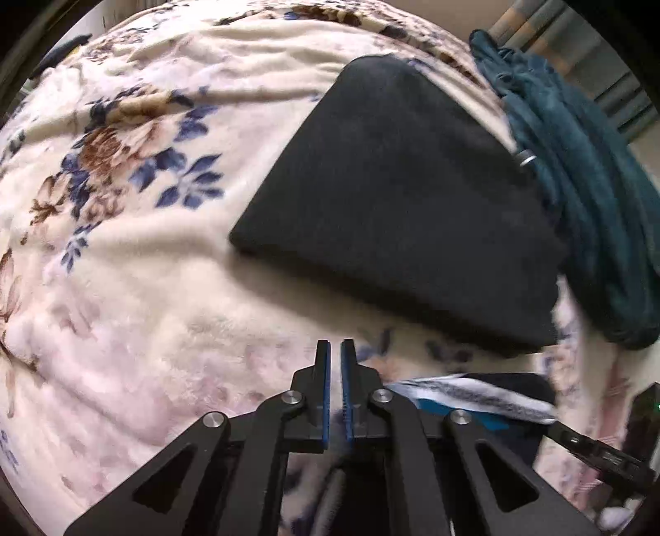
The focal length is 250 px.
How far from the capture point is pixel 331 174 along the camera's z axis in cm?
14.8

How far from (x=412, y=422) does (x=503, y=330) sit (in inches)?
5.78

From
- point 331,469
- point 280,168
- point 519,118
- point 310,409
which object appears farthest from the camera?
point 519,118

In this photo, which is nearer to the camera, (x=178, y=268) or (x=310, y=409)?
(x=310, y=409)

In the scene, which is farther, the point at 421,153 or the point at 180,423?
the point at 421,153

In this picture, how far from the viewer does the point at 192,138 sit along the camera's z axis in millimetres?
142

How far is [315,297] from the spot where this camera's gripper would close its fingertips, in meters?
0.031

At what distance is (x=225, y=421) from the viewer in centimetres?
6.4

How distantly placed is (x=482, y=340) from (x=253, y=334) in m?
0.161

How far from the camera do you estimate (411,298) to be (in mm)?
147

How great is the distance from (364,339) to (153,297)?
0.420ft

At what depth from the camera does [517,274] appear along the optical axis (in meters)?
0.180

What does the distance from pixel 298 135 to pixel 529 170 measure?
318 mm

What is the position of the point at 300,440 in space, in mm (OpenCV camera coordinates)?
(-10, 47, 63)

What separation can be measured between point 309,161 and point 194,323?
4.70 inches

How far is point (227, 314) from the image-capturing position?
129 mm

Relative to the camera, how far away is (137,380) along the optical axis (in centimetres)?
10.5

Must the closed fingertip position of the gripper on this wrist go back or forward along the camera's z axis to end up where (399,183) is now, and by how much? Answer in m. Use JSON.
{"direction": "forward", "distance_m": 0.030}

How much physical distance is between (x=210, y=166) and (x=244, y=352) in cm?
12.0

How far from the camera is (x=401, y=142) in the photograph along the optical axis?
170 millimetres

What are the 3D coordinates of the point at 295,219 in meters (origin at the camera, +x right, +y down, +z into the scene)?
(-0.021, -0.034, 0.137)

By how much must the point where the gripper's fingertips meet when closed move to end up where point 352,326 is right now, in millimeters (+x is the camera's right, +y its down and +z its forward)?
(11, -8, 15)

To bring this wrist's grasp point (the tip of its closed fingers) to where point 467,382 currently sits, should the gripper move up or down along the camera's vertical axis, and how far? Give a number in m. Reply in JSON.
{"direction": "down", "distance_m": 0.026}

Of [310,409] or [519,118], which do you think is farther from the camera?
[519,118]

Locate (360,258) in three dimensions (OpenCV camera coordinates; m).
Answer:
(0.015, -0.013, 0.141)

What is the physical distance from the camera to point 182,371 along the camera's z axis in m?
0.117

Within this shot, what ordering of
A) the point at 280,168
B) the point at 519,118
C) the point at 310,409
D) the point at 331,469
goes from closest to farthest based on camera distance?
the point at 310,409 < the point at 331,469 < the point at 280,168 < the point at 519,118
